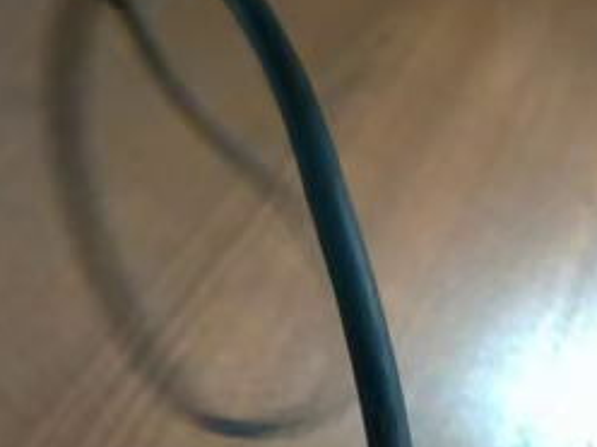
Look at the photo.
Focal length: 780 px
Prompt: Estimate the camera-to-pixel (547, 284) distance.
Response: Around 19.0 inches

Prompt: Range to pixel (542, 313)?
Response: Around 18.5 inches

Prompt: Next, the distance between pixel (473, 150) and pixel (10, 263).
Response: Around 11.6 inches

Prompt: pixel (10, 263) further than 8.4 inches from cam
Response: Yes

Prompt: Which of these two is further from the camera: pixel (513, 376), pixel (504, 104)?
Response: Pixel (504, 104)

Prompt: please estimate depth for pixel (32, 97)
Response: Around 18.8 inches

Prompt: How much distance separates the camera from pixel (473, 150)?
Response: Around 20.9 inches

